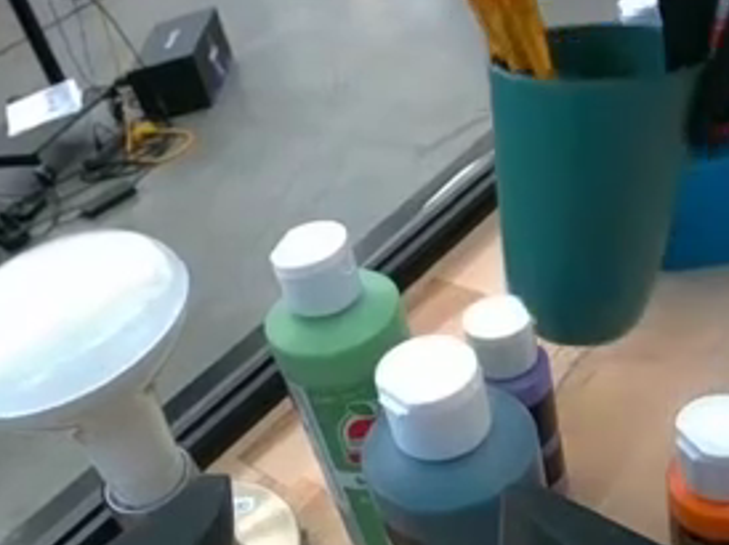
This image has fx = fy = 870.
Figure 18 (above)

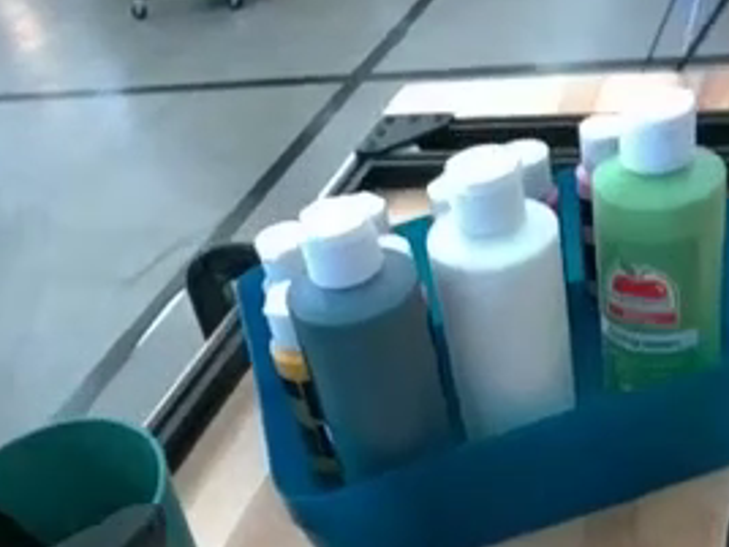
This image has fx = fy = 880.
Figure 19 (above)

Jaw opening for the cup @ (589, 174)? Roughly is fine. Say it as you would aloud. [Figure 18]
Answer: sixty-nine millimetres
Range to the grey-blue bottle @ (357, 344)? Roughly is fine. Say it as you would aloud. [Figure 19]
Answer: three hundred nine millimetres
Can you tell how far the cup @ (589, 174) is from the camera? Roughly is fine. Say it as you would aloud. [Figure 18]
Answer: three hundred twenty-nine millimetres
